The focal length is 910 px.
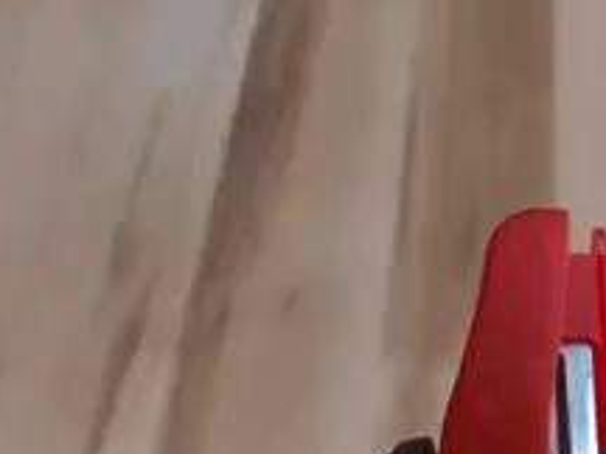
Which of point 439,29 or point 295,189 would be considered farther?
point 439,29

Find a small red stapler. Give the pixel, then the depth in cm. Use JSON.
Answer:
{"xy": [528, 390], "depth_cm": 9.4}

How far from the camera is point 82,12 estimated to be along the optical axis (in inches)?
9.62

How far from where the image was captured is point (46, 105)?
22.7 cm

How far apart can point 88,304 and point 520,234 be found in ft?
0.390

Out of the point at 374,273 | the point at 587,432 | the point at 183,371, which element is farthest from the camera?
the point at 374,273

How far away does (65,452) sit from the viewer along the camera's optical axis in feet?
0.601

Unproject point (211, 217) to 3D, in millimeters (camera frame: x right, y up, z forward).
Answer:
(-20, 2, 220)

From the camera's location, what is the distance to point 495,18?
0.923 feet

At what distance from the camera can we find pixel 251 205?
0.224 metres

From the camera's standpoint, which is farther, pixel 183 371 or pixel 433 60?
pixel 433 60

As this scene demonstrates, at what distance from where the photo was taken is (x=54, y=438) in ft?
0.604

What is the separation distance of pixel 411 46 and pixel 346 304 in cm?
8.9

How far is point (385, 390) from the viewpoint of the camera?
205mm

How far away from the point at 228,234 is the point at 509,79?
102mm

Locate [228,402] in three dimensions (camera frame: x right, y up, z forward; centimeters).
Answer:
(-1.5, -3.7, 19.5)

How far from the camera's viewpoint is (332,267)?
0.220 metres

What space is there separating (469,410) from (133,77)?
0.531ft
